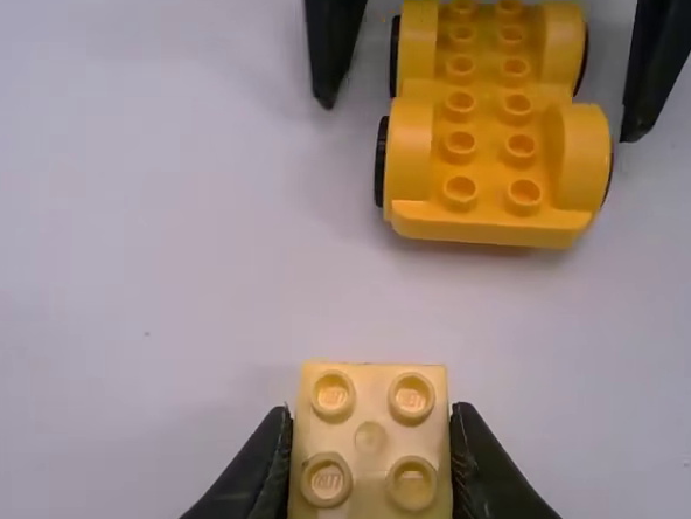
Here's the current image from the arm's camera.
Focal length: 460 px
the brick located at x=371, y=454 depth (from camera): 8.5 centimeters
point x=174, y=187 distance from viewpoint: 15.3 centimeters
extra camera distance point x=272, y=187 compared to point x=625, y=400: 4.2 centimeters
camera range to point x=190, y=450: 11.1 centimeters
point x=358, y=36 camera depth: 18.7 centimeters
